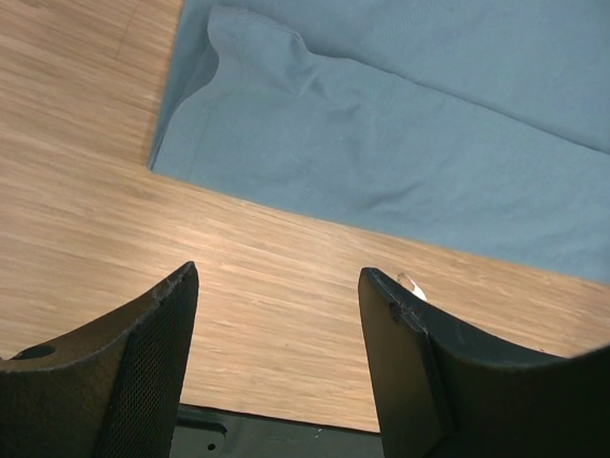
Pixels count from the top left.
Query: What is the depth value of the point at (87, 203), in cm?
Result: About 27.5 centimetres.
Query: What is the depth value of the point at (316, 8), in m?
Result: About 0.286 metres.
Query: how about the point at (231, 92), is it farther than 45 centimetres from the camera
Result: No.
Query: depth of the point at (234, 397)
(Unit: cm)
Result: About 34.7 centimetres.
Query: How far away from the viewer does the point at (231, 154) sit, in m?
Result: About 0.293 metres.
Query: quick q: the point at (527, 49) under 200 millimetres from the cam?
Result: No.
